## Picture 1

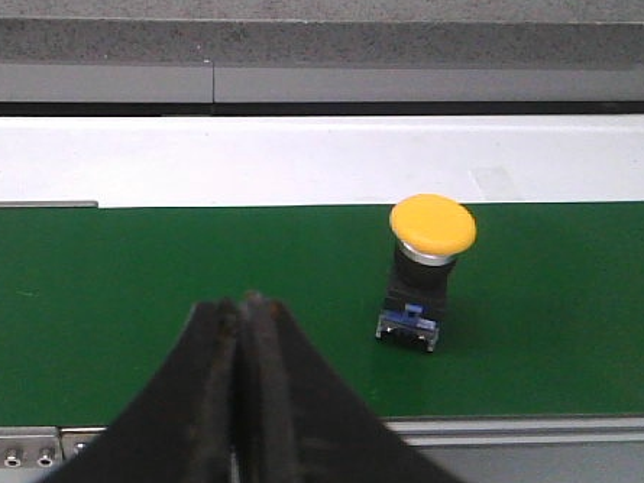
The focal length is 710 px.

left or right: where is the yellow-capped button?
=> Right
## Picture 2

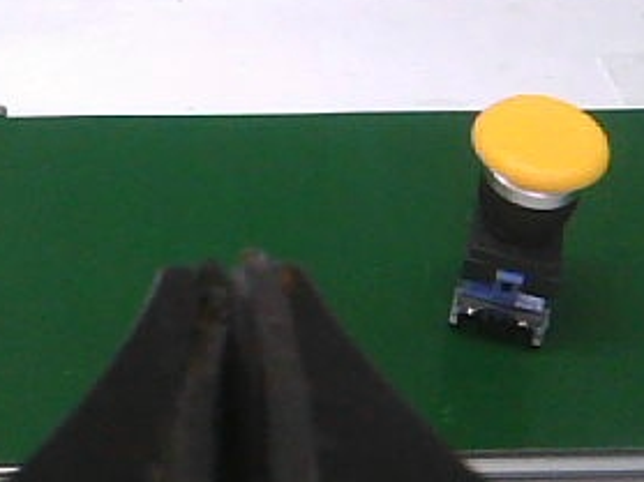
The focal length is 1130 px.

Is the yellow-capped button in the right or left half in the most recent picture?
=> Right
